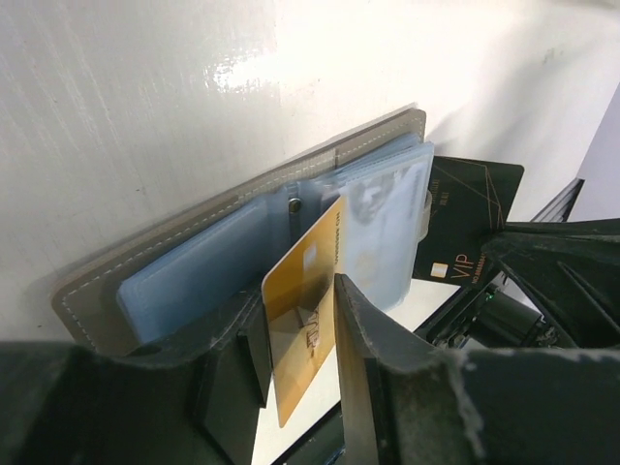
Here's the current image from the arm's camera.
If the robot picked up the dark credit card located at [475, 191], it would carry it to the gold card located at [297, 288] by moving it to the left in the frame.
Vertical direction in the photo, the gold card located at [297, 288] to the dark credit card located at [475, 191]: up.
